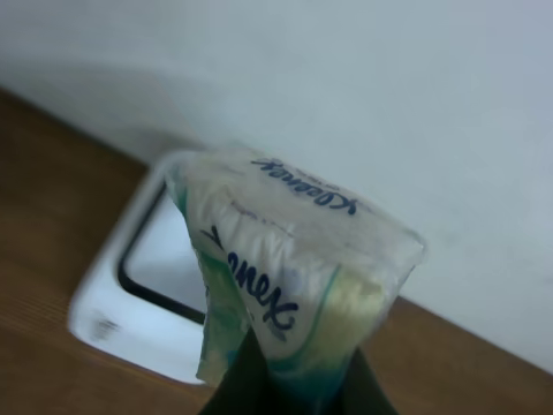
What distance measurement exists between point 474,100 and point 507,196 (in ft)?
0.266

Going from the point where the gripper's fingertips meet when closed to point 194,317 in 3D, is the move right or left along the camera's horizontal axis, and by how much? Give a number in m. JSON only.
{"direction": "left", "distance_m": 0.052}

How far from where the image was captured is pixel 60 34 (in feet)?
0.839

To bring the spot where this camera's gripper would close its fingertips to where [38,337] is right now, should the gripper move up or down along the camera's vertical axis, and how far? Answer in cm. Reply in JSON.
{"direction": "down", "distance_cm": 4.7}

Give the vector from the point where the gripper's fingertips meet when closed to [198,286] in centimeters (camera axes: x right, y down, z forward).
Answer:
(-5.0, 1.2, 12.6)

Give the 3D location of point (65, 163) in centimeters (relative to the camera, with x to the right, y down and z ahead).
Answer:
(-16.5, -3.5, 30.1)

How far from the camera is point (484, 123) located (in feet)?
0.686

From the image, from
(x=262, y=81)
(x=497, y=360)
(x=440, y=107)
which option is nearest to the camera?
(x=440, y=107)

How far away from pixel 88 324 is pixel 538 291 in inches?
13.68

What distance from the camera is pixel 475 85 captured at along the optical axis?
0.194 metres

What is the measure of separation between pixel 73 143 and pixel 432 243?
1.001ft

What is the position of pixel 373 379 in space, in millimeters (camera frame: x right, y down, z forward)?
(17, 31, 65)

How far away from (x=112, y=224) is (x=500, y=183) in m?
0.280

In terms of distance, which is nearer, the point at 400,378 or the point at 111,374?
the point at 111,374

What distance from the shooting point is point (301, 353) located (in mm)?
68

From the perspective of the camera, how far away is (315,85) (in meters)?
0.226

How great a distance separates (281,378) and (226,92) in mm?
214

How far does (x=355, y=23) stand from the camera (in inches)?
7.50

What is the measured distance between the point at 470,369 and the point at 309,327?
371 mm

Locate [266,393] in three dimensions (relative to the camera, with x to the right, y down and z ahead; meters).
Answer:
(-0.002, 0.035, 0.070)

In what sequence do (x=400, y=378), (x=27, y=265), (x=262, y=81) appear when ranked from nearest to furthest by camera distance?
(x=262, y=81), (x=27, y=265), (x=400, y=378)

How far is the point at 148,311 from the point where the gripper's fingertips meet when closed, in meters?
0.140

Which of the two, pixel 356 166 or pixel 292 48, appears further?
pixel 356 166

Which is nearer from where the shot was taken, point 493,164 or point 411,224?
point 493,164

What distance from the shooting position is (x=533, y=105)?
0.630 feet

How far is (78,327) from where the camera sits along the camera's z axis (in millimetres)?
234

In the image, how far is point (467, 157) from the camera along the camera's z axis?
230 mm
